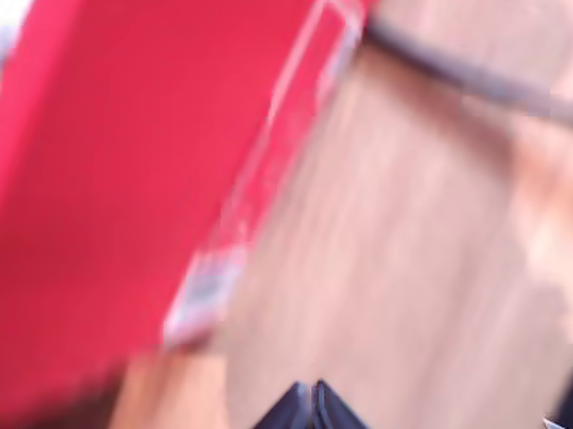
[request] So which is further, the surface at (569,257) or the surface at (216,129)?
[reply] It would be the surface at (569,257).
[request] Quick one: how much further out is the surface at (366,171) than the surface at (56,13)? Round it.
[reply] 4 in, approximately.
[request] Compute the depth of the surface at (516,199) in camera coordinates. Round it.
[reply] The depth is 7 in.
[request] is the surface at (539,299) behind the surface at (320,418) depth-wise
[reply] yes
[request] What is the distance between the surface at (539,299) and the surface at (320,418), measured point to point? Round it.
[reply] It's about 3 in.
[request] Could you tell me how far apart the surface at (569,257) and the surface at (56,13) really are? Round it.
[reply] My estimate is 5 in.
